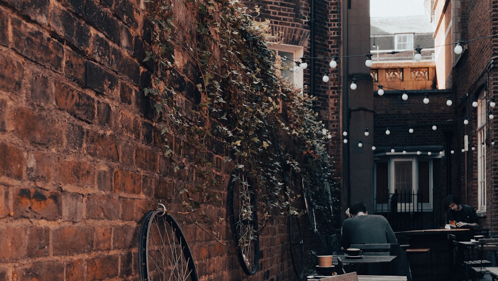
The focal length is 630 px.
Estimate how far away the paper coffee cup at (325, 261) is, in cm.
675.4
